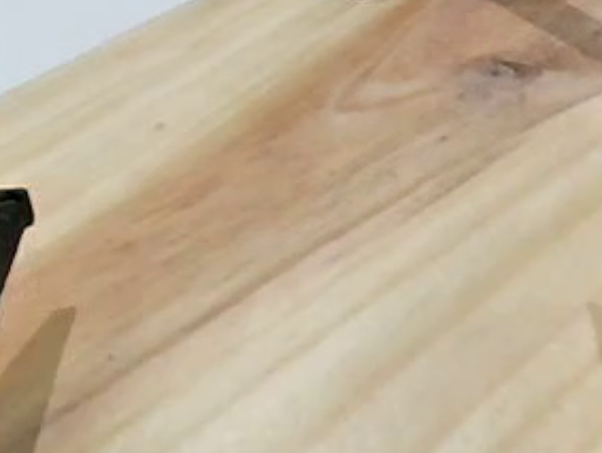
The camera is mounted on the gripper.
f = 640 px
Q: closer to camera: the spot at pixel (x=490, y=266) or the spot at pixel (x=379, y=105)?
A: spot at pixel (x=490, y=266)
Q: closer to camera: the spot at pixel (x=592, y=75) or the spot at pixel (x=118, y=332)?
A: spot at pixel (x=118, y=332)
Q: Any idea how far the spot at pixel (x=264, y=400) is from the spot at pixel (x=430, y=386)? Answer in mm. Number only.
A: 26
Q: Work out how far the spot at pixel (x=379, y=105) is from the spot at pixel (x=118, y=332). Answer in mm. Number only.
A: 70
